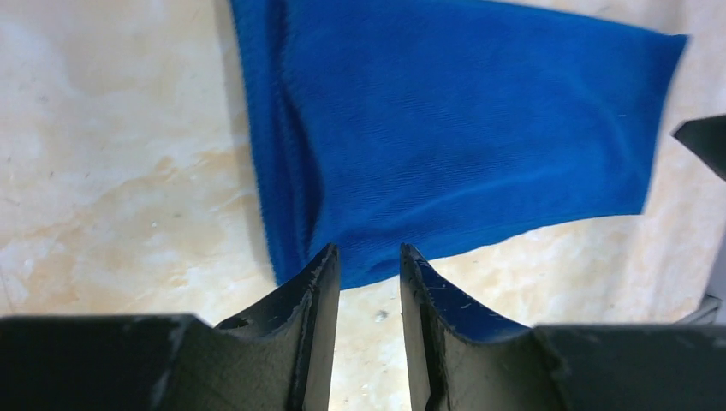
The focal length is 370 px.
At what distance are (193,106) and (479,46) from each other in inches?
6.12

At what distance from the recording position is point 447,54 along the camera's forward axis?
7.86 inches

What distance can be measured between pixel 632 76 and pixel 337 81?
0.261 m

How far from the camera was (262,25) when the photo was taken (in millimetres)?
152

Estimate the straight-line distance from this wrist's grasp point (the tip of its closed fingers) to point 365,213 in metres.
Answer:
0.048

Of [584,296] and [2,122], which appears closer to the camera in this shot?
[2,122]

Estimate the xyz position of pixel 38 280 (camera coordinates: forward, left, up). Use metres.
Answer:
(0.140, 0.127, -0.029)

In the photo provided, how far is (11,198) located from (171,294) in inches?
2.67

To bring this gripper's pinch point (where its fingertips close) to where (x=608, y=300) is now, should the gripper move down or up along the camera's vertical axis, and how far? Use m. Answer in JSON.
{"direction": "down", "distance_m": 0.083}

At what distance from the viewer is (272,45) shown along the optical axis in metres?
0.156

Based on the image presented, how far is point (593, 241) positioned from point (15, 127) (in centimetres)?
40.2

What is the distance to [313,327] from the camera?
0.078m

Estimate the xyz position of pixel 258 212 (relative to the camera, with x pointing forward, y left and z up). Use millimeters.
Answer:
(176, 53, -3)

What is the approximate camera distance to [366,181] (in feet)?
0.629

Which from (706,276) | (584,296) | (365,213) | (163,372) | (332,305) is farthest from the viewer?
(706,276)

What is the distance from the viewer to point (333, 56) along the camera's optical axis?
0.558ft

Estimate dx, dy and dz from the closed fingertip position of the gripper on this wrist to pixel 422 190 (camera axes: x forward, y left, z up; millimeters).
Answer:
(61, -30, 28)

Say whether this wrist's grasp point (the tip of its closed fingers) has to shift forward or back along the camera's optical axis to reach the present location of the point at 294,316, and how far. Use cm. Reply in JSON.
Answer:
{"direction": "back", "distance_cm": 7.2}

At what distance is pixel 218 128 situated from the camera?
6.21 inches

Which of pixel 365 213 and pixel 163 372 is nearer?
pixel 163 372

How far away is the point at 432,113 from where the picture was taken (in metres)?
0.205

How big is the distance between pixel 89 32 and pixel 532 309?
34.5cm

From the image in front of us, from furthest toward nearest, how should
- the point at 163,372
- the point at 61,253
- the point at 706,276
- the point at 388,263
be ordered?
the point at 706,276 → the point at 388,263 → the point at 61,253 → the point at 163,372

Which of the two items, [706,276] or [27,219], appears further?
[706,276]

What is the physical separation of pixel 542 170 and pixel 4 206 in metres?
0.289

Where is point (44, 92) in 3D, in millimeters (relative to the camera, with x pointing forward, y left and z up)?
(127, 113, 39)

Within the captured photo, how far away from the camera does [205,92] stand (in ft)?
0.497
